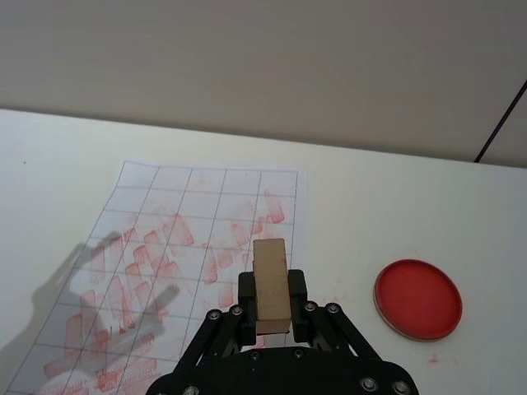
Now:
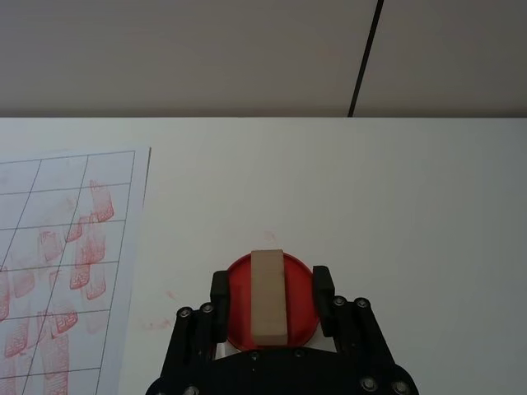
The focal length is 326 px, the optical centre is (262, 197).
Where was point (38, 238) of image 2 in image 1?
[230, 228]
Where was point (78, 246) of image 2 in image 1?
[260, 238]
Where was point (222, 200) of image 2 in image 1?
[369, 219]
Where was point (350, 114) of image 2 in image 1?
[476, 162]
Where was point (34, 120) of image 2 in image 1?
[217, 139]
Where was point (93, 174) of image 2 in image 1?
[266, 186]
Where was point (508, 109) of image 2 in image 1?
out of view
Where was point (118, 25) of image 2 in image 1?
[308, 79]
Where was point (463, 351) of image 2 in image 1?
out of view
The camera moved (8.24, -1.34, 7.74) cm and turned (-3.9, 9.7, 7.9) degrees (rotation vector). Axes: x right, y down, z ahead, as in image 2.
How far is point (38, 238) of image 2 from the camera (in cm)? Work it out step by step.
Same point in image 1: (230, 228)
Lens distortion: small
With the camera's turn undone = (230, 228) rotated by (3.9, -9.7, -7.9) degrees = (176, 214)
Disparity in x = 176 - 38 = 138 px
Pixels from centre = 176 - 262 = -86 px
Depth = (focal length * move right - pixels from centre * move ahead) / disparity = (326 * 8.24 - (-86) * 7.74) / 138 = (2686.24 - (-665.64)) / 138 = 3351.88 / 138 = 24.3 cm
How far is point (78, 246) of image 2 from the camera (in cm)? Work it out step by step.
Same point in image 1: (260, 238)
Lens distortion: small
With the camera's turn undone = (260, 238) rotated by (3.9, -9.7, -7.9) degrees = (209, 220)
Disparity in x = 209 - 78 = 131 px
Pixels from centre = 209 - 262 = -53 px
Depth = (focal length * move right - pixels from centre * move ahead) / disparity = (326 * 8.24 - (-53) * 7.74) / 131 = (2686.24 - (-410.22)) / 131 = 3096.46 / 131 = 23.6 cm
